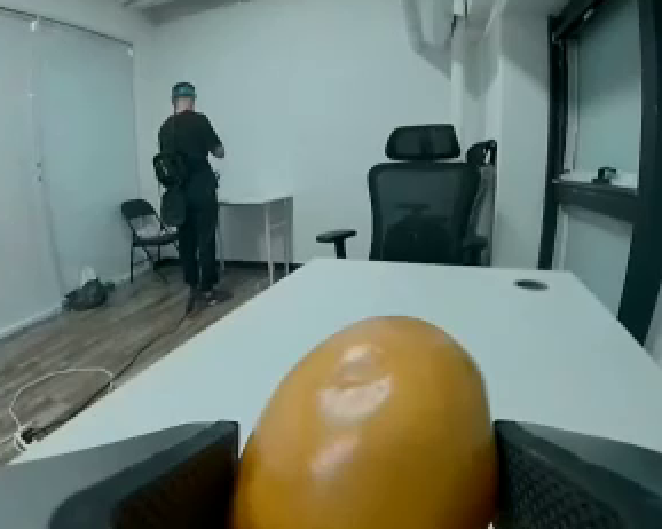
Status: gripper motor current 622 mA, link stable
How far into the scene is the person at <191, 191>, counting from the camera in metres? Answer: 2.55m
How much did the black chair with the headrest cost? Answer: The photo doesn't show what that chair cost, so I can't tell.
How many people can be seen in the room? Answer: Just one
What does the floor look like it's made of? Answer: Wood
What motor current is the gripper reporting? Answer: The gripper reports a motor current of 622 mA.
Guess how far the spot at <422, 209> is from the lens. Use metres. Answer: 1.52m
Say the depth of pixel <225, 349>. Use metres. Answer: 0.45m
Pixel <328, 140> is how far from the camera in metres? Answer: 2.99m
